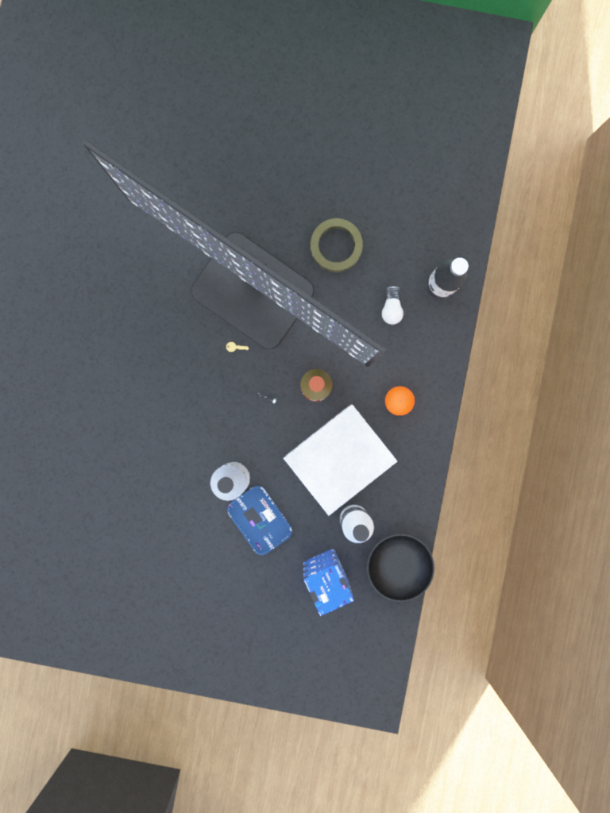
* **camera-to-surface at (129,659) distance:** 1.84 meters
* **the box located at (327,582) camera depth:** 1.64 meters
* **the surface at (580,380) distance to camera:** 2.13 meters
